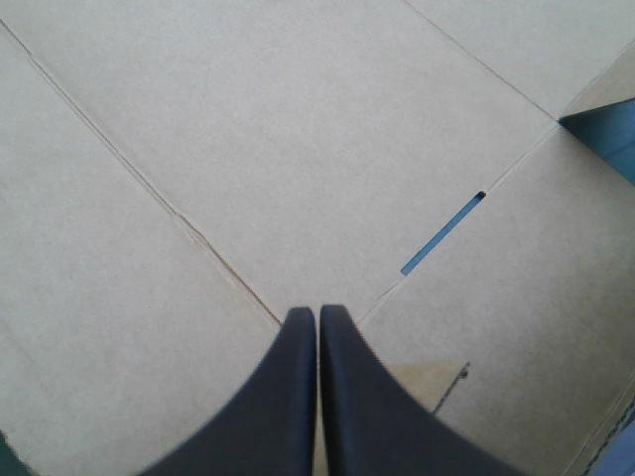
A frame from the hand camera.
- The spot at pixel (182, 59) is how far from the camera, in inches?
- Somewhere near 9.9 inches.
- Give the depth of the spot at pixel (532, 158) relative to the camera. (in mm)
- The spot at pixel (532, 158) sits about 250 millimeters away.
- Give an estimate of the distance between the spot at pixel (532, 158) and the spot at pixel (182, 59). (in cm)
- It's about 18.5 centimeters.
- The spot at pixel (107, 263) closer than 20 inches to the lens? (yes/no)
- yes
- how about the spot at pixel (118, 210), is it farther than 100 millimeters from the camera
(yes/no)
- yes
